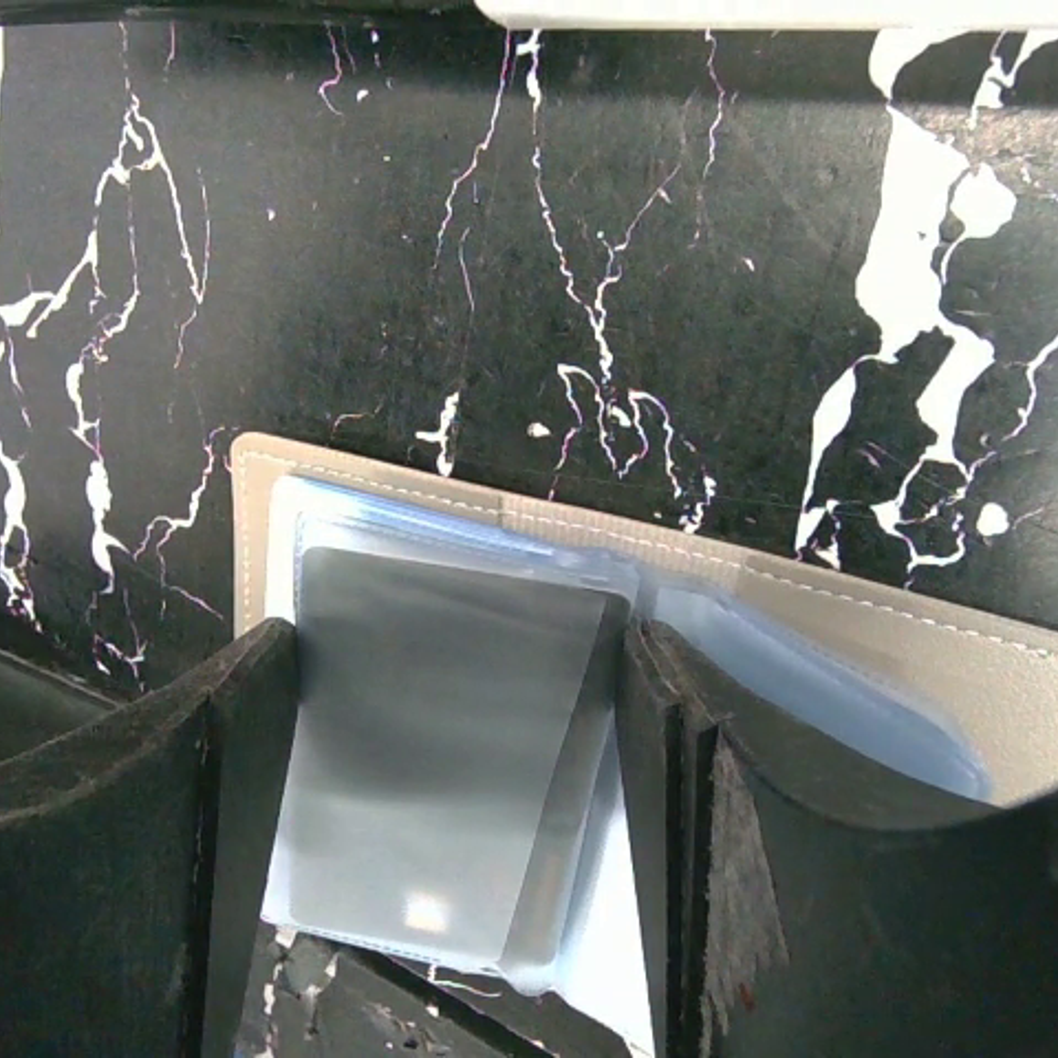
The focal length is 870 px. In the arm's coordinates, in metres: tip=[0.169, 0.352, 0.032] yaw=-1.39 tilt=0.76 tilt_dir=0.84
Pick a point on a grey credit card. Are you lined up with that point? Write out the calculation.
Grey credit card: at (444, 752)
Where the gripper would land, going straight down: (461, 634)
Offset right in the image ≈ -0.001 m
Offset up in the image ≈ -0.021 m
Image right, in the arm's axes = (cos(yaw), sin(yaw)) = (cos(-1.39), sin(-1.39)) = (0.180, -0.984)
Image up, in the arm's axes = (-sin(yaw), cos(yaw)) = (0.984, 0.180)
Move = offset right × image right + offset up × image up = -0.001 × (0.180, -0.984) + (-0.021) × (0.984, 0.180) = (-0.021, -0.003) m
Target = tip + move = (0.169, 0.352) + (-0.021, -0.003) = (0.148, 0.349) m
Distance to move = √((-0.021)² + (-0.003)²) = 0.021 m
Lined up (within 0.02 m)? 0.021 ≥ 0.02, so no
